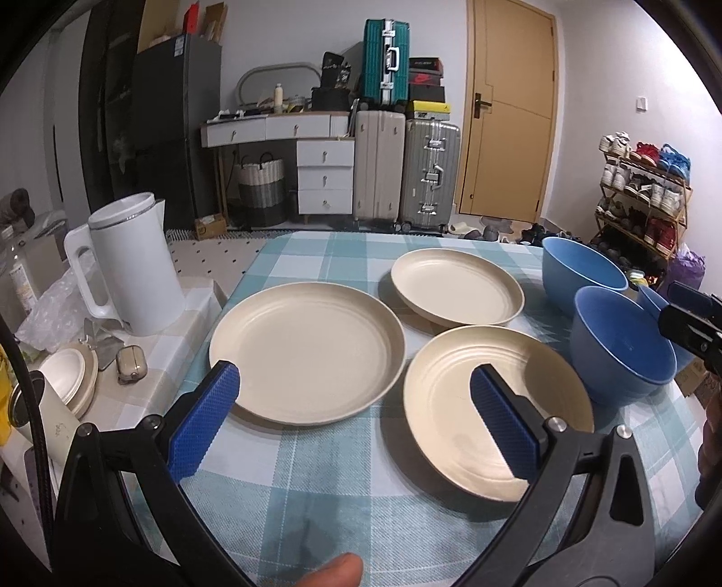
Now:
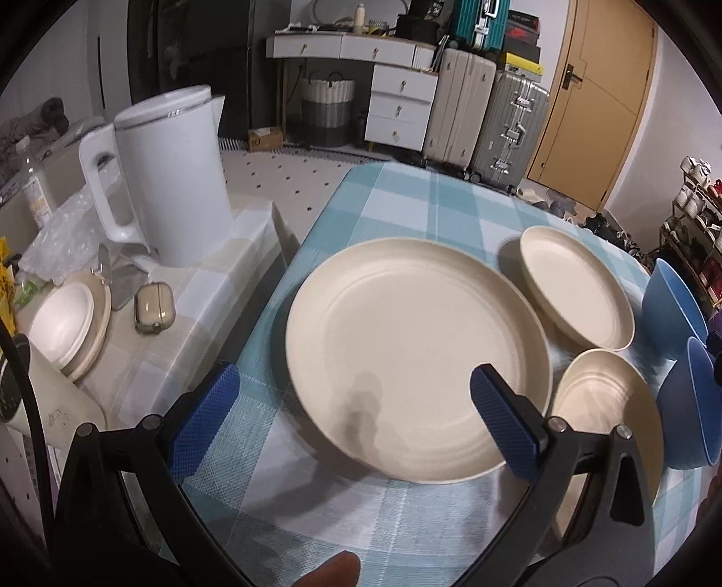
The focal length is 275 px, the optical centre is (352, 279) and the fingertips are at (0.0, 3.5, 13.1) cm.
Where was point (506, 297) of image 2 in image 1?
[373, 308]
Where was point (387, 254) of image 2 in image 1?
[278, 297]
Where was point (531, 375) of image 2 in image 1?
[395, 359]
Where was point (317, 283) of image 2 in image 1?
[227, 325]
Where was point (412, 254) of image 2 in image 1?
[296, 294]
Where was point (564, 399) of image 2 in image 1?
[430, 372]
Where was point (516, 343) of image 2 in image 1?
[384, 340]
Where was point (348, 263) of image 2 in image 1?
[249, 307]
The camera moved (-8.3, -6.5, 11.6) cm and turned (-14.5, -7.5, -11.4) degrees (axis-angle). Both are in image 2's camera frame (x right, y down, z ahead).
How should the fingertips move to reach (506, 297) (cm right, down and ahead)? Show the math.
Same point in image 1: (373, 308)
Lens distortion: too large to triangulate
Depth ≈ 25.4 cm
Right of the camera ≈ 16.0 cm
Down from the camera ≈ 1.8 cm
Offset = (right, down, depth) - fingertips = (16.0, 1.8, 25.4) - (0.0, 3.5, 13.1) = (16.0, -1.7, 12.3) cm
Between the fingers? no
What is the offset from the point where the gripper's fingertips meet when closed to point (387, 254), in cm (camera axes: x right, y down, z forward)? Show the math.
Same point in image 1: (278, 297)
Lens distortion: small
Corrected for the turn = (278, 297) rotated by (14.5, 7.5, 11.4) degrees = (319, 216)
Parallax in x = 319 - 387 = -68 px
Pixels from centre = 319 - 352 = -33 px
Depth = (focal length × move right - pixels from centre × move ahead) / parallax = (275 × (-8.3) - (-33) × 11.6) / (-68) = (-2282.5 - (-382.8)) / (-68) = -1899.7 / (-68) = 27.9 cm
Right of the camera = (x - centre x) × depth / focal length = (387 - 352) × 27.9 / 275 = 3.6 cm
Down from the camera = (y - centre y) × depth / focal length = (254 - 279) × 27.9 / 275 = -2.5 cm
Offset = (right, down, depth) - fingertips = (3.6, -2.5, 27.9) - (0.0, 3.5, 13.1) = (3.6, -6.0, 14.8) cm
Between the fingers? no
